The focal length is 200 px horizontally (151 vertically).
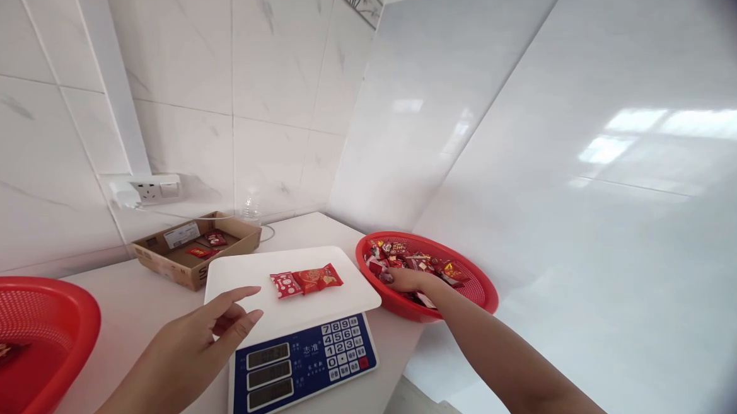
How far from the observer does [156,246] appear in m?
0.368

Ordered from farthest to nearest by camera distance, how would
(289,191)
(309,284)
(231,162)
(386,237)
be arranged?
(289,191), (386,237), (231,162), (309,284)

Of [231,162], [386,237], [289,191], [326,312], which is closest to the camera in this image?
[326,312]

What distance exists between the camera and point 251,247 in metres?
0.481

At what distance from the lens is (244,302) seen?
29.4 centimetres

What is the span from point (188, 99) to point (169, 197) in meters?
0.274

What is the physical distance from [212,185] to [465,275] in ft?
2.456

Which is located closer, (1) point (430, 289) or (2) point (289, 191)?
(1) point (430, 289)

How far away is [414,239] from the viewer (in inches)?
25.90

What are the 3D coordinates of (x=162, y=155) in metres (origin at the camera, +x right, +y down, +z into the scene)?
(-0.433, -0.146, 0.352)

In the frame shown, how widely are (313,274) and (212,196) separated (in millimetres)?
399

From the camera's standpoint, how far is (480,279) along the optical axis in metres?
0.569

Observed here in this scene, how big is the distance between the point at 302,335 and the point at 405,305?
0.700 ft

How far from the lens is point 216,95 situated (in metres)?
0.375

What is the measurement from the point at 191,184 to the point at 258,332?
449mm

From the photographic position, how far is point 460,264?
61.8 centimetres

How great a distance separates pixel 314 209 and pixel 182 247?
1.694ft

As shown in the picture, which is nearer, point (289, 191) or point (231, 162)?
point (231, 162)

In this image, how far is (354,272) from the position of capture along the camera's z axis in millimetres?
441

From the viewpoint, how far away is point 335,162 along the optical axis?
83.5cm

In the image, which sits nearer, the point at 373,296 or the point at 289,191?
the point at 373,296

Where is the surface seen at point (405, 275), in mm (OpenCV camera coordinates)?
(69, 180, 414)

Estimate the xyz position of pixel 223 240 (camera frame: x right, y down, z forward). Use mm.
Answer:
(-409, 125, 498)
